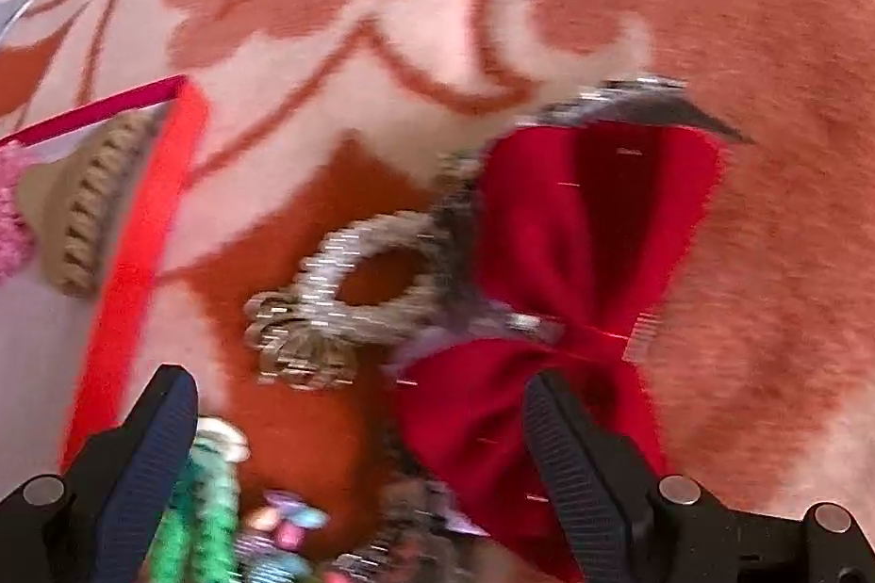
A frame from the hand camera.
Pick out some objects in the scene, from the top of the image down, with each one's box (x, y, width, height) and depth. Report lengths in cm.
- red bow hair clip: [394, 91, 345, 490]; 15.5 cm
- pearl hair tie: [245, 211, 193, 179]; 22.1 cm

